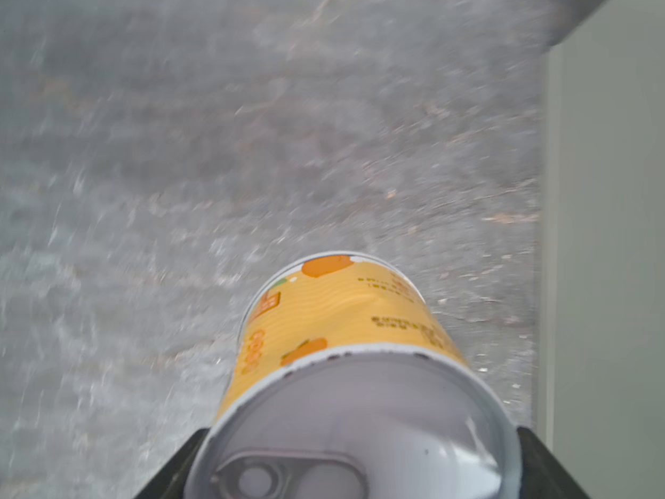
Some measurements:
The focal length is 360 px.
Q1. Depth to the spot at (163, 302), please.
A1. around 12.0 inches

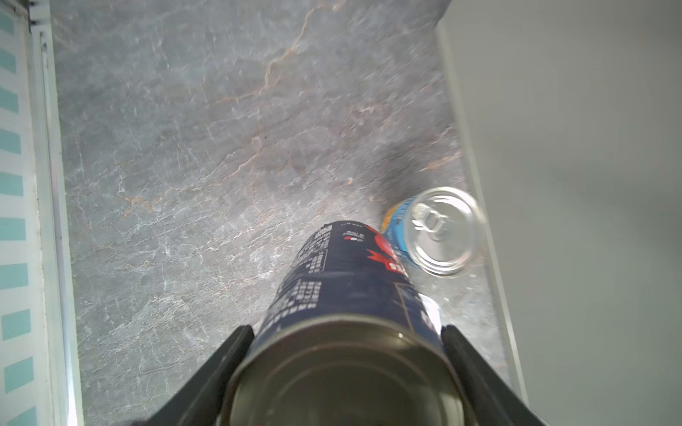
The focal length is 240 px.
Q2. Depth to the spot at (282, 69), please.
A2. around 14.2 inches

